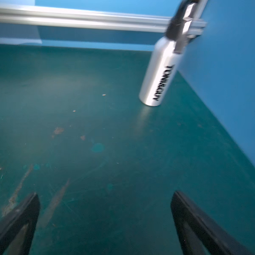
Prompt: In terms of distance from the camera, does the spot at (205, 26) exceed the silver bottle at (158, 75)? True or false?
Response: True.

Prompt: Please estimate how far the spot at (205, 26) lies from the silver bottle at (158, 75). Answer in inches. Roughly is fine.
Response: 9

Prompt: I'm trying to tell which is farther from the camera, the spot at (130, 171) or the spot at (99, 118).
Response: spot at (99, 118)

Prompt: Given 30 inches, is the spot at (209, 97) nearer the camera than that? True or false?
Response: True.

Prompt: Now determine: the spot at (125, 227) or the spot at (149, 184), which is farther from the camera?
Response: spot at (149, 184)

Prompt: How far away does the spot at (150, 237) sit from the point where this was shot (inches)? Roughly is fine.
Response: 7

